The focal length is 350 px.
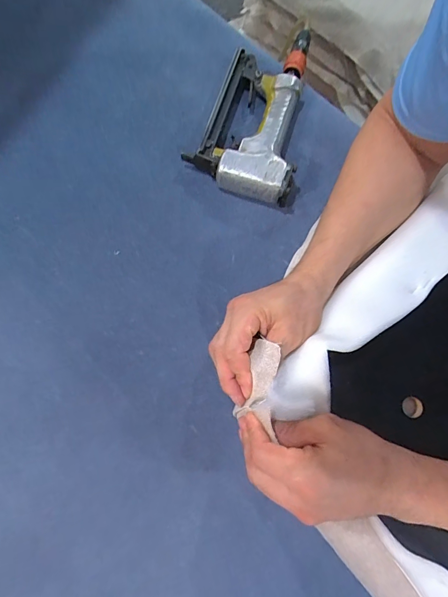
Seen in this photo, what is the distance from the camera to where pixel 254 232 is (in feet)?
1.44

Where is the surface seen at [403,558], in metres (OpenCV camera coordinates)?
(0.154, 0.223, 0.297)

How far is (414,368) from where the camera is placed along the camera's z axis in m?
0.50

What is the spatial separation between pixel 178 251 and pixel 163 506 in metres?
0.29

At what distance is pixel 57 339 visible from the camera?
404 millimetres

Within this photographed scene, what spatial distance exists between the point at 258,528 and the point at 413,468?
18.7cm

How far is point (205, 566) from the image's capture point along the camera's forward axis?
0.36 meters

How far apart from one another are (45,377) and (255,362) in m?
0.24

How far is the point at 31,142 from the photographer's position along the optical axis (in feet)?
1.48

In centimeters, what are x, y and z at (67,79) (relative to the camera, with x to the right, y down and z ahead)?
(-22.1, -30.8, 48.6)

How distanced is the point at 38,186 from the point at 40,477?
0.35 m

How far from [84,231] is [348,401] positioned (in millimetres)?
437

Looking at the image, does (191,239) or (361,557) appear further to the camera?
(191,239)

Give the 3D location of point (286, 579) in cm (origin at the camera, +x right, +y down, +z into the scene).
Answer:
(6.5, 29.3, 36.0)

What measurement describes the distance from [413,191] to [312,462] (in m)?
0.31

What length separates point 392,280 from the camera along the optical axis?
367 millimetres

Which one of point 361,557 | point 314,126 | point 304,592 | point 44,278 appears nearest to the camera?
point 361,557

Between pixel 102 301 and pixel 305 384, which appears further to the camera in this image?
pixel 102 301

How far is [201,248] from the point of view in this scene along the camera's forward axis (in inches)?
16.95

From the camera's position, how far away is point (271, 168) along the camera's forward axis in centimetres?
41.3

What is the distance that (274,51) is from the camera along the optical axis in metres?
1.08

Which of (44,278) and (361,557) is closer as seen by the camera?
(361,557)

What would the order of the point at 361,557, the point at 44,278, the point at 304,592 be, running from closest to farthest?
the point at 361,557 < the point at 304,592 < the point at 44,278
